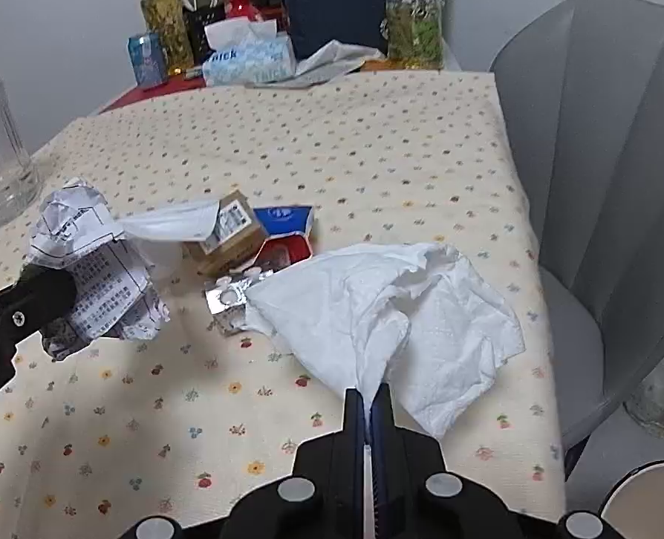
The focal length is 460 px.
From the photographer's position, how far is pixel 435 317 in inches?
5.85

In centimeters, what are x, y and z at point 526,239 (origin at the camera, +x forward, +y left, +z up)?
(31.0, -14.1, 2.2)

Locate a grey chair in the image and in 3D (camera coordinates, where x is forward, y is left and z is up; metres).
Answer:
(636,159), at (0.505, -0.408, 0.153)

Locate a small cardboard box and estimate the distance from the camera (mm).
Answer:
(231, 233), 264 mm

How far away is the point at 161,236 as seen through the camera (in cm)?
25.2

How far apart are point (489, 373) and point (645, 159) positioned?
1.725ft

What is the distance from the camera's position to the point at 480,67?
1.011m

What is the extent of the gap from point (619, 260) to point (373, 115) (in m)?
0.392

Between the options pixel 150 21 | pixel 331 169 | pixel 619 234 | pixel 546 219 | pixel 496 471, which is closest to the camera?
pixel 496 471

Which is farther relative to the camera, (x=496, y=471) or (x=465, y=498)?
(x=496, y=471)

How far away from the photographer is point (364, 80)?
23.74 inches

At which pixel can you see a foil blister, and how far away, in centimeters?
[231, 304], 25.6 centimeters

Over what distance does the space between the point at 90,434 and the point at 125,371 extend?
0.047 meters

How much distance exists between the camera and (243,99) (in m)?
0.615

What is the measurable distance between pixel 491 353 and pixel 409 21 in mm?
602

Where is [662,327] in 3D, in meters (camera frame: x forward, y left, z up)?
(0.418, -0.375, -0.065)

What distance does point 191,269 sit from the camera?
0.899 ft

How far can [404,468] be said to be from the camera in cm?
8.7

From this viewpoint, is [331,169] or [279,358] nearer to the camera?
[279,358]

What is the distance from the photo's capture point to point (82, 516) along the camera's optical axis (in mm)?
179

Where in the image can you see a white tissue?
[398, 315]

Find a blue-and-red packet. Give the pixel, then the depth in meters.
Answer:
(287, 237), 0.263 meters
